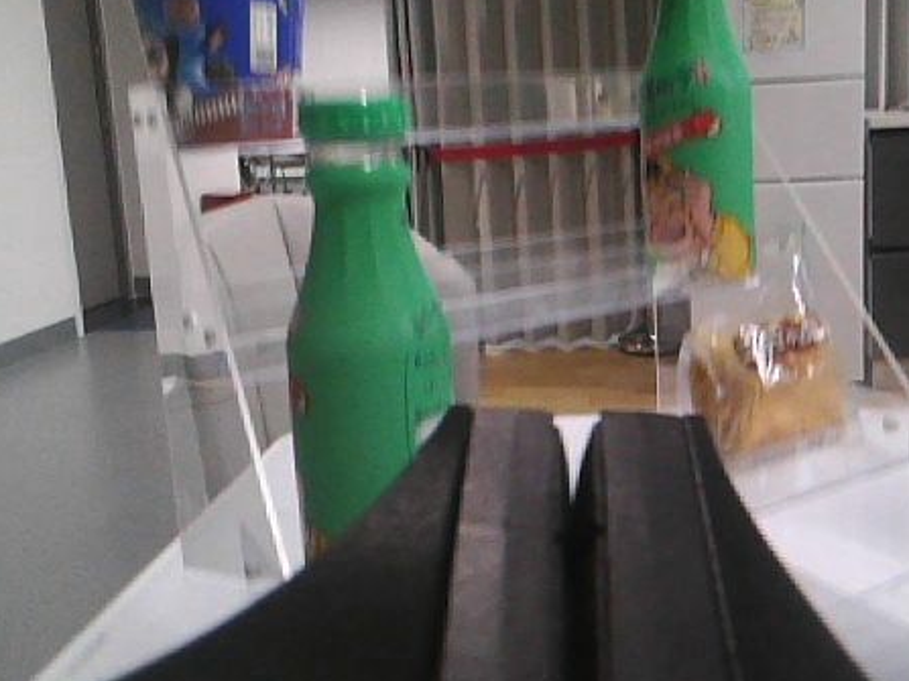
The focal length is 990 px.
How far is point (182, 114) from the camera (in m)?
0.494
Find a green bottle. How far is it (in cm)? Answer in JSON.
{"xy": [369, 342], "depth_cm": 37.6}
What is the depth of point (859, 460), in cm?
52.6
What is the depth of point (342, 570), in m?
0.081
